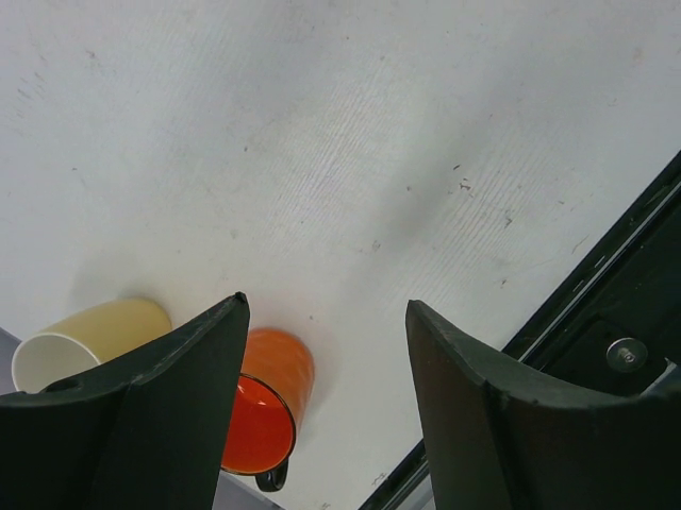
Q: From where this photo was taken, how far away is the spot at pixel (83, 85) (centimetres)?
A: Approx. 34 centimeters.
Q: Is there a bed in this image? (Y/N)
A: N.
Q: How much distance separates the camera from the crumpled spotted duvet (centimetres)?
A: Crumpled spotted duvet not found.
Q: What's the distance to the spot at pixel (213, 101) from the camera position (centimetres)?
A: Approx. 33 centimeters.
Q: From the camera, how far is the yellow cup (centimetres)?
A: Approx. 30 centimeters.
